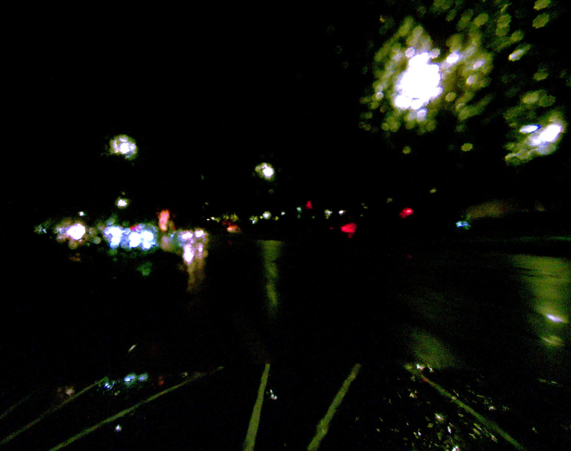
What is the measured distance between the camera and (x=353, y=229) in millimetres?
25818

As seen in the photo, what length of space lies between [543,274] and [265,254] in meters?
10.6

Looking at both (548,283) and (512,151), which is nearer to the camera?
(548,283)

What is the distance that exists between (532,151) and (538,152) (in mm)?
1747

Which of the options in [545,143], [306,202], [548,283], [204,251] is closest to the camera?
[548,283]

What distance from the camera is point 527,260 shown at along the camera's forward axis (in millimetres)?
9966

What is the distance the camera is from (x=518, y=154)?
67.9 meters

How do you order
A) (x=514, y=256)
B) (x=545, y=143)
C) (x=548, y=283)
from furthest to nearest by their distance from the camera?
1. (x=545, y=143)
2. (x=514, y=256)
3. (x=548, y=283)

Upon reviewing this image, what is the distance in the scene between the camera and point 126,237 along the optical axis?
27.1 meters

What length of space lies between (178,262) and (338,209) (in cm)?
1543

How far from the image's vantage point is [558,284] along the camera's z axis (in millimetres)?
6782

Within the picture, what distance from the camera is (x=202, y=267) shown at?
10.9 meters

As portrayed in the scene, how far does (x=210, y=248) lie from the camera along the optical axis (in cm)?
1897

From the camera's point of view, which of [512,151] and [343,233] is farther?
[512,151]

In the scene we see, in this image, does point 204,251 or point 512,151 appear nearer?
point 204,251

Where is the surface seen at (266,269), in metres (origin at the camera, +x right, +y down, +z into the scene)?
(-0.76, 1.64, 10.00)

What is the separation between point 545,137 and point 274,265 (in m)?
78.9

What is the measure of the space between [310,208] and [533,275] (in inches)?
594

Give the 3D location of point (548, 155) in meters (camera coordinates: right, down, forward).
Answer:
(56.79, -15.24, 62.73)

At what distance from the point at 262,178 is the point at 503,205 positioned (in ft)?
226

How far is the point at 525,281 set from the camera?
7211mm

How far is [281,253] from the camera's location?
552 inches

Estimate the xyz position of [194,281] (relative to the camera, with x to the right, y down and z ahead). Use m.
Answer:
(-2.91, 1.76, 8.22)
